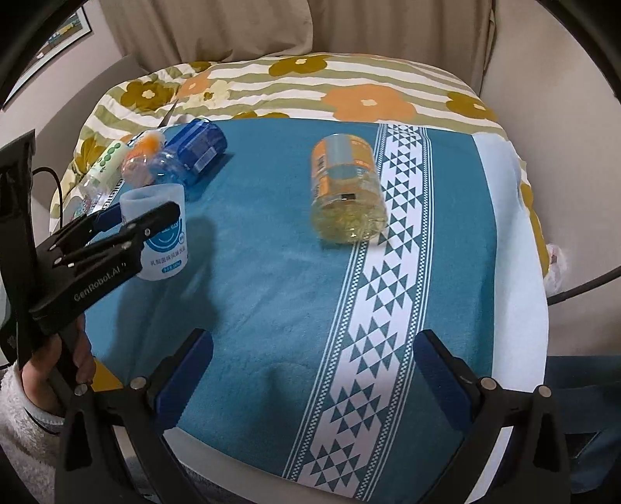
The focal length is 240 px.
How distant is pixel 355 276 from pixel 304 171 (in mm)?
130

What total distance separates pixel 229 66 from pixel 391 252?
1249 mm

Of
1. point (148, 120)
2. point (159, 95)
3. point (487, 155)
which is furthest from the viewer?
point (159, 95)

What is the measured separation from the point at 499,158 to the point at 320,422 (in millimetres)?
336

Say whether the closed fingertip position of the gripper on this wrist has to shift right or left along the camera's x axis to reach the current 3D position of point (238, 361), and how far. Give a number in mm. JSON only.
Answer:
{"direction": "left", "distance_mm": 58}

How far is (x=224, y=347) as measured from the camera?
176mm

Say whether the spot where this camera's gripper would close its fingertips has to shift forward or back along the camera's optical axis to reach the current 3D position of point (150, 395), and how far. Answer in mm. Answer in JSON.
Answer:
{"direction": "back", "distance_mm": 73}

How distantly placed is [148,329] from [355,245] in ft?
0.699

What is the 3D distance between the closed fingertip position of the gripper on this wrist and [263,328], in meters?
0.065

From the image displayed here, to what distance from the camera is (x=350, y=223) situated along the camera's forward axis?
173 mm

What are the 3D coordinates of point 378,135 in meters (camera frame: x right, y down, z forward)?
(0.084, -0.162, 0.259)

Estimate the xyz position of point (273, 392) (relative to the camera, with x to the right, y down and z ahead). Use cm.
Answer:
(-2.8, 9.6, 15.8)

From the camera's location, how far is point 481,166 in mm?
224

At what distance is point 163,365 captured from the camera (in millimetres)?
72

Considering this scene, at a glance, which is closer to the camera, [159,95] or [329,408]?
[329,408]

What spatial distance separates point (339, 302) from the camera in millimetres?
182

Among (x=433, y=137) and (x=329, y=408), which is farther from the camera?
(x=433, y=137)

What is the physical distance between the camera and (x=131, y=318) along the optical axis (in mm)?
193

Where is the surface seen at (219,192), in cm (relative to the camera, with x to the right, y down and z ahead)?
(-10.4, -8.1, 24.6)

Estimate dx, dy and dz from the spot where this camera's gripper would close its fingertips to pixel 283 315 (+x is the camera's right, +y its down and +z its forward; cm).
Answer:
(-2.3, 0.3, 5.4)

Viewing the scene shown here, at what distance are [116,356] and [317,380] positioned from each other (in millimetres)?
213

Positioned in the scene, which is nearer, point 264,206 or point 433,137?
point 264,206

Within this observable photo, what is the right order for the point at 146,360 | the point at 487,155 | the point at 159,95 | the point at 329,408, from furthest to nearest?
the point at 159,95, the point at 487,155, the point at 146,360, the point at 329,408

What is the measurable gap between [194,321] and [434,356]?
185 millimetres

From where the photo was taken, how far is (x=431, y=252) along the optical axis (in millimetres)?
189

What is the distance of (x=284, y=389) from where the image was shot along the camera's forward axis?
159mm

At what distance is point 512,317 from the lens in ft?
0.374
